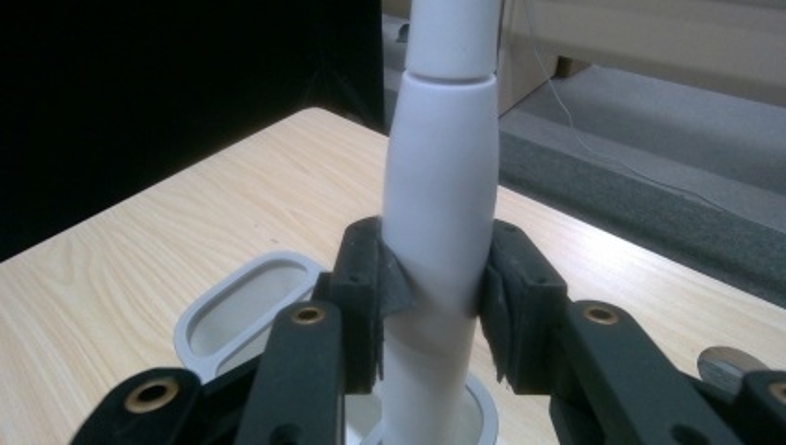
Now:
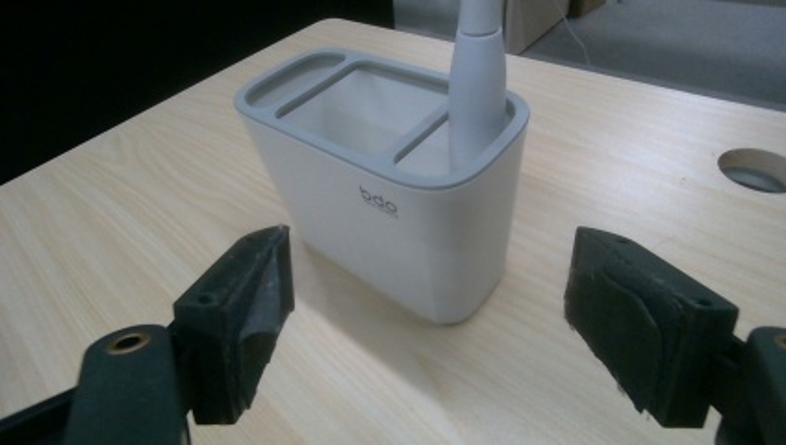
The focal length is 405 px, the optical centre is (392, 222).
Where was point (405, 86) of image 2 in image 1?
hidden
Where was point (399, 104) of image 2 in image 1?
hidden
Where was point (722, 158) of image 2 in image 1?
[700, 356]
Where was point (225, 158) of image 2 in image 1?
[182, 291]
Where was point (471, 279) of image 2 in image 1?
out of view
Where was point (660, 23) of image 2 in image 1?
[642, 91]
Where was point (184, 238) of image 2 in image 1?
hidden
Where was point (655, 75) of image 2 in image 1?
[635, 144]
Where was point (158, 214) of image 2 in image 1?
[97, 365]
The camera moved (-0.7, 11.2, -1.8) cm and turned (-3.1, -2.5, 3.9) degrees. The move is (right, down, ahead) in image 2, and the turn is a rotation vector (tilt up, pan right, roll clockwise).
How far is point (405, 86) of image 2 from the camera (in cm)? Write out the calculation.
Match in image 1: hidden, so can't triangulate
Depth ≈ 22.0 cm
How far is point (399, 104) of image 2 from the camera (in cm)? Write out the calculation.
Match in image 1: hidden, so can't triangulate
Depth ≈ 23.2 cm
